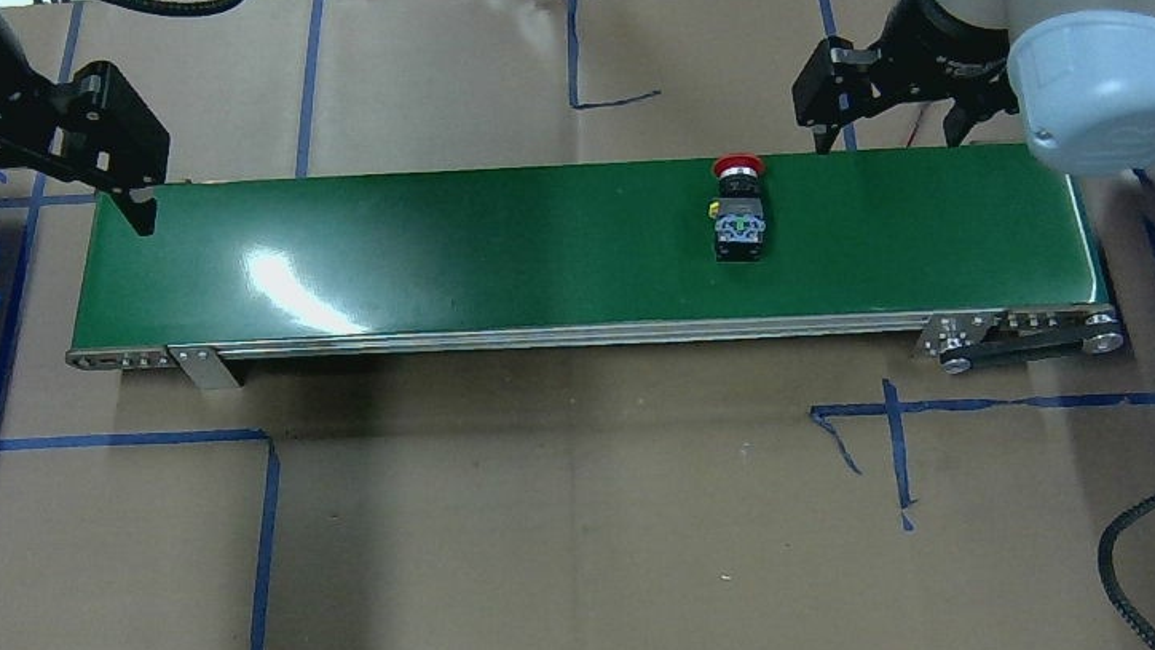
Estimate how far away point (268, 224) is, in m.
0.900
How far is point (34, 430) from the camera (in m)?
0.907
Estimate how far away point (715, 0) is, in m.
1.053
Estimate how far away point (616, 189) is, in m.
0.894
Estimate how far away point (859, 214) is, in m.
0.869
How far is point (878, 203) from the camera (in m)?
0.871
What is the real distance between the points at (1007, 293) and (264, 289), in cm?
56.6
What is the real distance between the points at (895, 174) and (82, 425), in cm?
68.4
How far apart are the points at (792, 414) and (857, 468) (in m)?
0.066
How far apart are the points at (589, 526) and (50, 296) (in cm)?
51.0
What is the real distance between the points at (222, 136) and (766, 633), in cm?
66.0
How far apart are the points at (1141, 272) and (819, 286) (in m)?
0.289
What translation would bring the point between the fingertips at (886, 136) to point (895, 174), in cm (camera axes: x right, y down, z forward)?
4.0, 0.0, 11.1
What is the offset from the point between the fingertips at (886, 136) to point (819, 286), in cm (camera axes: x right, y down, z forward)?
-2.9, 9.4, 7.3
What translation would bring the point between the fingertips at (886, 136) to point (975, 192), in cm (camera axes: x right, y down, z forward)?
10.0, 1.6, 10.2
